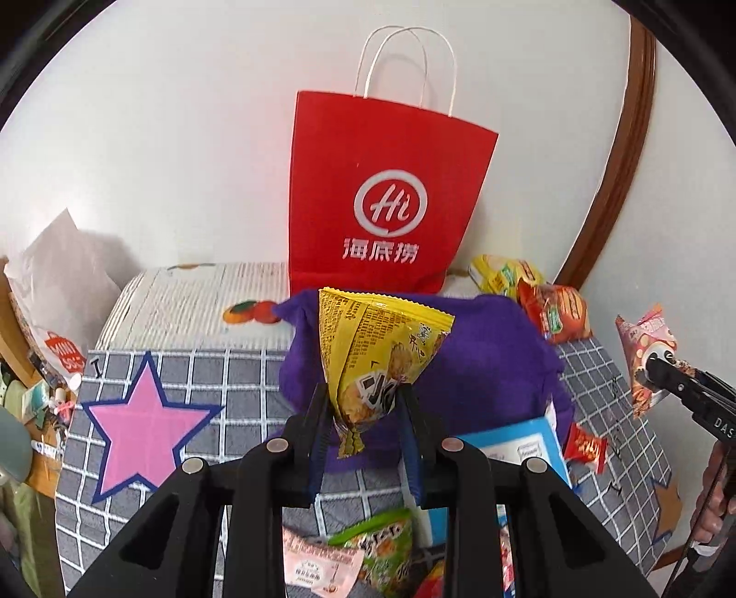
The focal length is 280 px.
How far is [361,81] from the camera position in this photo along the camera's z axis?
276mm

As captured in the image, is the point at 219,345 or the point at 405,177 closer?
the point at 405,177

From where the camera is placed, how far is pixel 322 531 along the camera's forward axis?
18.6 centimetres

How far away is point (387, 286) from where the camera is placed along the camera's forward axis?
15.18 inches

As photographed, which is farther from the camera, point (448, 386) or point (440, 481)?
point (448, 386)

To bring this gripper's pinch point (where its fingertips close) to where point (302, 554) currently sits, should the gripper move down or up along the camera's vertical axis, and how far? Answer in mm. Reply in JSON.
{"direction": "down", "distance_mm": 146}

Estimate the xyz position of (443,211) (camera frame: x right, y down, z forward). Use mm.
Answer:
(97, -130, 314)

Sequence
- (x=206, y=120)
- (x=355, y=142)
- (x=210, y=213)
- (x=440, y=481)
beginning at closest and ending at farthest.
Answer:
(x=440, y=481), (x=355, y=142), (x=206, y=120), (x=210, y=213)

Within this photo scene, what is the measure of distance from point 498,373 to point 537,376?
60mm

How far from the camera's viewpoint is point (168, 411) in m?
0.23

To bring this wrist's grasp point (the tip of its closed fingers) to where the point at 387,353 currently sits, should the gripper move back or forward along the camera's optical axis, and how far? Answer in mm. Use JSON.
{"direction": "back", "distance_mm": 27}

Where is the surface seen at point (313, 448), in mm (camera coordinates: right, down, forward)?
(-15, 38, 77)

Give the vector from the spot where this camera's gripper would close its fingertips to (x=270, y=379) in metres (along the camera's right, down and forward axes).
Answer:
(-0.098, 0.029, 0.155)

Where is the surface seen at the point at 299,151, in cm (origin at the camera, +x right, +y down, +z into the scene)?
(-6.2, -16.5, 23.7)

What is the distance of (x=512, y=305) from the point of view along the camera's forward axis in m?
0.40

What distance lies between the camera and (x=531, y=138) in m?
0.36

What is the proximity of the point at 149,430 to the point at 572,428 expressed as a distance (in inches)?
19.49

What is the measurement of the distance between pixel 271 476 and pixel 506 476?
65 mm

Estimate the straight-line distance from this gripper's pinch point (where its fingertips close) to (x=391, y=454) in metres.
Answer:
0.15

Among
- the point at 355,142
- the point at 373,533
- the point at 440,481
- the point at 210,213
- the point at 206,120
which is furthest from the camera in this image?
the point at 210,213

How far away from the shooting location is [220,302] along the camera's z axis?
1.174ft

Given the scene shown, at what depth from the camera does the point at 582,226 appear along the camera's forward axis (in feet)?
1.75

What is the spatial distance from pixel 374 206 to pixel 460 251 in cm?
28.3

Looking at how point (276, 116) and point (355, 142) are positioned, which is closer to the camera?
point (355, 142)

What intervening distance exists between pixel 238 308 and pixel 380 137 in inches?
10.88

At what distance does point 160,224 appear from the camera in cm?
34.5

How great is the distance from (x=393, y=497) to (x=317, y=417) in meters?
0.19
